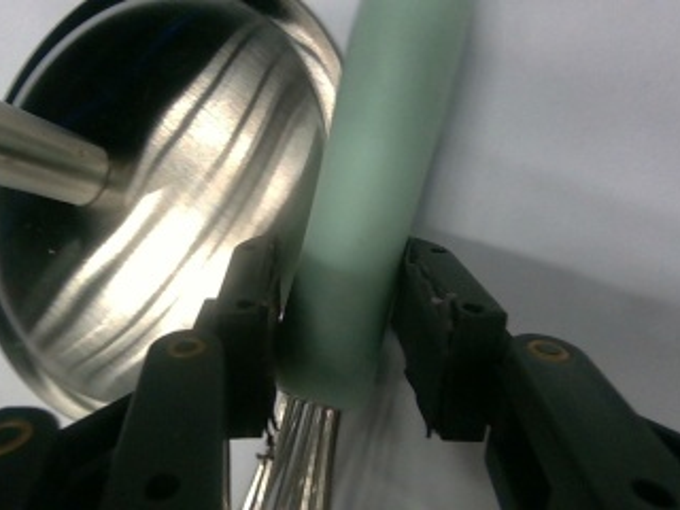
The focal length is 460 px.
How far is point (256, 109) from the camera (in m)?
0.127
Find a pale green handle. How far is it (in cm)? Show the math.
Pixel: (406, 37)
Opposite edges: (320, 182), (414, 207)
Span in pixels = sqrt((414 - 320)^2 + (207 - 182)^2) = 97 px
True span ≈ 1.8 cm
Distance = focal length * true span / span in pixels = 460 * 1.8 / 97 = 8.5 cm
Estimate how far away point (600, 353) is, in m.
0.094
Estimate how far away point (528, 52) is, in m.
0.106
